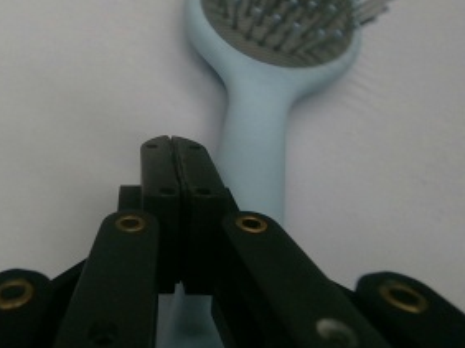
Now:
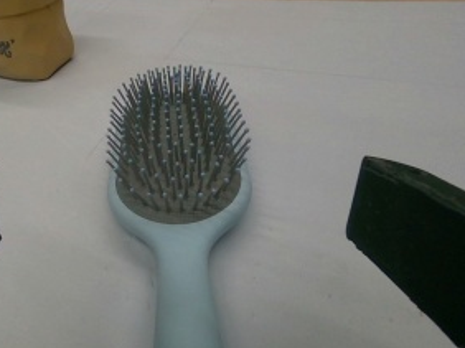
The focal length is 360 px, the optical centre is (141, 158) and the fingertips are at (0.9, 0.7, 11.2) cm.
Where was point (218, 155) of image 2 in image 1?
out of view
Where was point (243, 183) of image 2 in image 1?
[354, 42]
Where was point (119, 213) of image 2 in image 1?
[196, 28]
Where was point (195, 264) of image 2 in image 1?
[274, 113]
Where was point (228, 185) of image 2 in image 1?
[339, 39]
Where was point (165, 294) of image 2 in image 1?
[231, 136]
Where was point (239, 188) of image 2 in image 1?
[348, 47]
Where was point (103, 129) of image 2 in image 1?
out of view
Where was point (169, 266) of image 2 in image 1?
[242, 106]
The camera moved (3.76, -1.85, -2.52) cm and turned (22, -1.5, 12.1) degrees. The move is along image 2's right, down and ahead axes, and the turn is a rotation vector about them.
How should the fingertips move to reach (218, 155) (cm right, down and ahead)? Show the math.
Match in image 1: out of view, so can't triangulate
Depth ≈ 17.0 cm
Right of the camera = (x - centre x) × depth / focal length = (218 - 141) × 17.0 / 360 = 3.6 cm
Down from the camera = (y - centre y) × depth / focal length = (155 - 158) × 17.0 / 360 = -0.1 cm
Offset = (right, down, depth) - fingertips = (3.6, -0.1, 17.0) - (0.9, 0.7, 11.2) = (2.7, -0.8, 5.8) cm
Between the fingers? no
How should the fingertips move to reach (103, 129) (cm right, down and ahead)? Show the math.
Match in image 1: out of view, so can't triangulate
Depth ≈ 24.8 cm
Right of the camera = (x - centre x) × depth / focal length = (103 - 141) × 24.8 / 360 = -2.6 cm
Down from the camera = (y - centre y) × depth / focal length = (129 - 158) × 24.8 / 360 = -2.0 cm
Offset = (right, down, depth) - fingertips = (-2.6, -2.0, 24.8) - (0.9, 0.7, 11.2) = (-3.5, -2.7, 13.6) cm
Between the fingers? no
